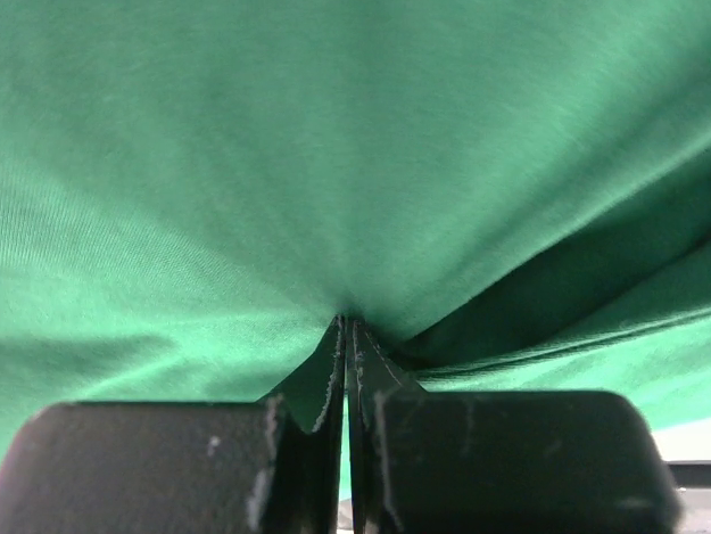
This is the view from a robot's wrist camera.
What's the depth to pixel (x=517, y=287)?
About 120 mm.

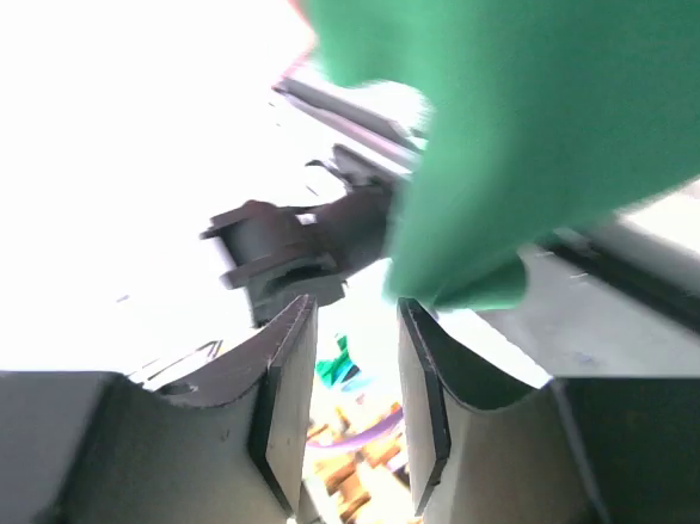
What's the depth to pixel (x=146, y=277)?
About 313 mm.

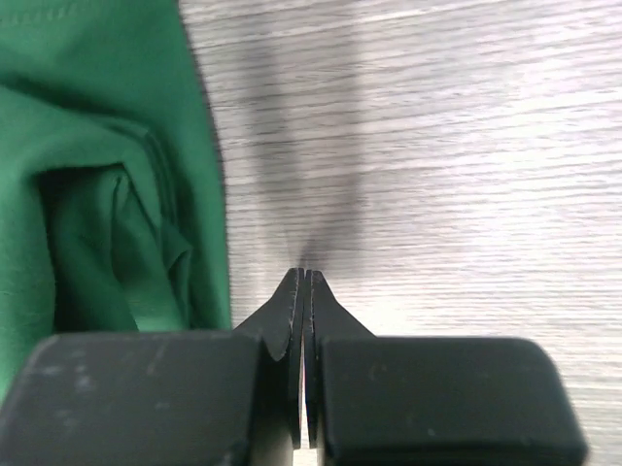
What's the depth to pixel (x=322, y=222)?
About 143 mm.

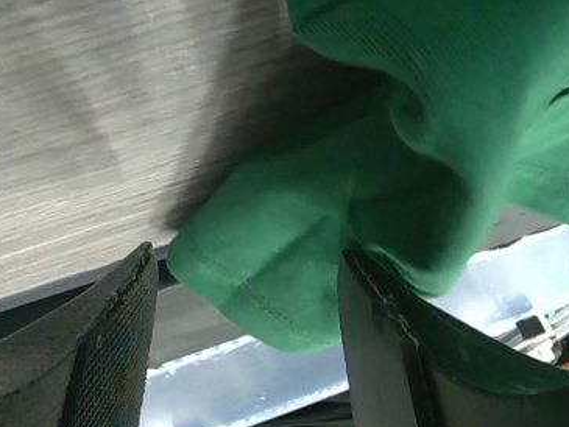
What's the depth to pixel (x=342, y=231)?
About 156 mm.

